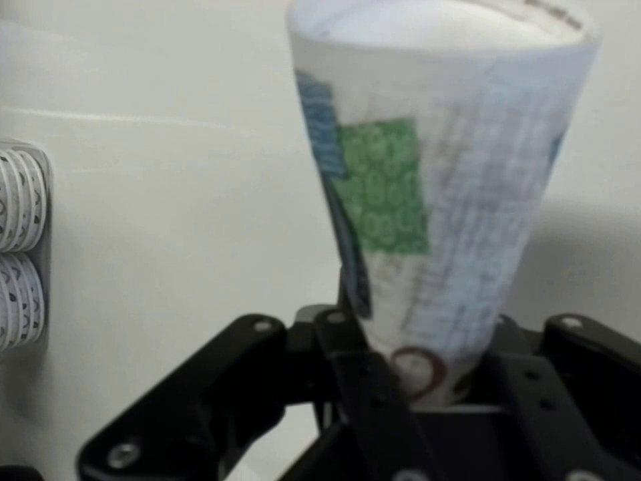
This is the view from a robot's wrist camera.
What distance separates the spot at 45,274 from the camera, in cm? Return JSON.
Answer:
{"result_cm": 43.4}
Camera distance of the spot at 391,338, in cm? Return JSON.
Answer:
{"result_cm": 11.5}
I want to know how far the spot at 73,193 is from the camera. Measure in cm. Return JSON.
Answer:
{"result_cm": 39.8}
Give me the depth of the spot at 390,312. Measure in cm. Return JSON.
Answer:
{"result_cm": 11.3}
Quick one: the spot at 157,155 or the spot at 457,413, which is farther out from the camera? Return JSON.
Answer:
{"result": "spot at 157,155"}
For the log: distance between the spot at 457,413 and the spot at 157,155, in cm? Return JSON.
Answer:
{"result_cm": 28.7}
